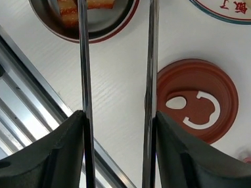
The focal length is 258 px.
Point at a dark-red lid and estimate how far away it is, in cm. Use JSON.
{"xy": [197, 100], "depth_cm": 31.5}
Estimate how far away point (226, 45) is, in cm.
31.5
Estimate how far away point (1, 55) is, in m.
0.322
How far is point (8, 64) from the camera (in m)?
0.324
